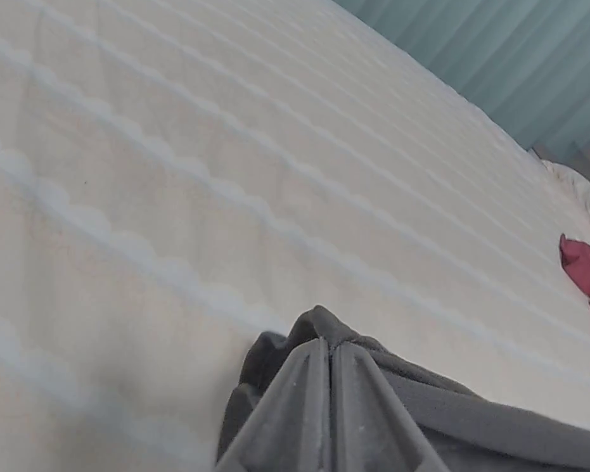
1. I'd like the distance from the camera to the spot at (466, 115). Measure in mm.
812 millimeters.
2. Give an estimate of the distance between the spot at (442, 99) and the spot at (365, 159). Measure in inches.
About 23.2 inches apart.
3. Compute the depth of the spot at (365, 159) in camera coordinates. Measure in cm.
Maybe 35.8 centimeters.
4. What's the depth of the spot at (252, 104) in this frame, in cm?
Somewhere near 30.8 centimeters.
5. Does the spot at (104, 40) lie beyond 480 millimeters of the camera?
no
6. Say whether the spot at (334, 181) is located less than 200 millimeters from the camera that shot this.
no
